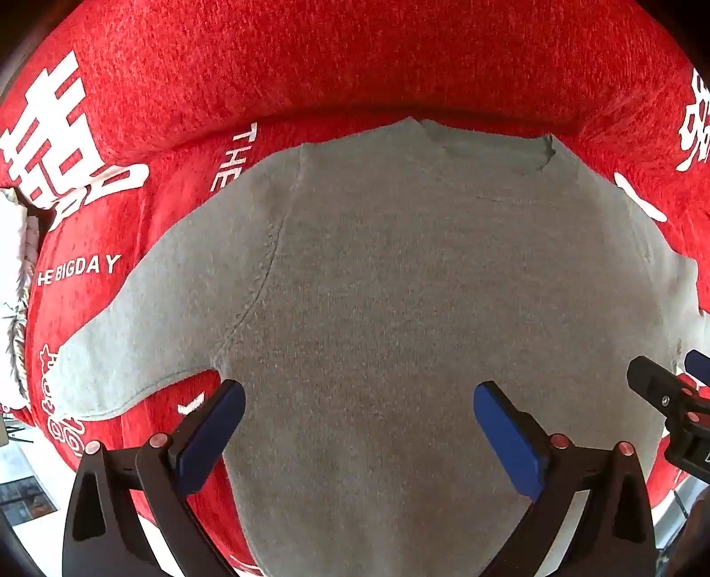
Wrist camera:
Prompt: I want to know how far the small grey sweatshirt at column 400, row 288 is from the camera. Use inches. Digits only.
Response: 6.6

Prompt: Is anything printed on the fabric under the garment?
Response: Yes, white lettering and symbols.

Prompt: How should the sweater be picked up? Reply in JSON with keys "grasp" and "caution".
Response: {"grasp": "pinch a fold of the fabric, such as at a shoulder", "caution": "grip gently and avoid catching the cloth underneath"}

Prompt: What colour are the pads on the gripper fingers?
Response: The pads are dark blue.

